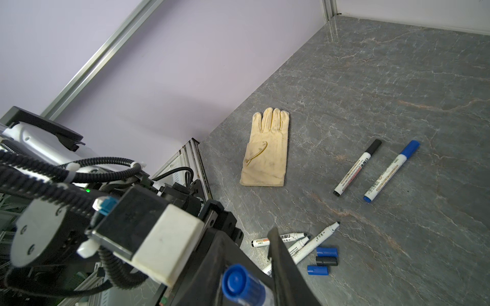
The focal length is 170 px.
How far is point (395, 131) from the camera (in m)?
0.350
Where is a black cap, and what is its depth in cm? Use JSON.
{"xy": [322, 260], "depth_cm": 30.5}
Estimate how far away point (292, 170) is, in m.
0.431
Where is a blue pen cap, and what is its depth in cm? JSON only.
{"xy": [411, 148], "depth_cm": 31.4}
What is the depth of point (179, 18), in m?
0.499
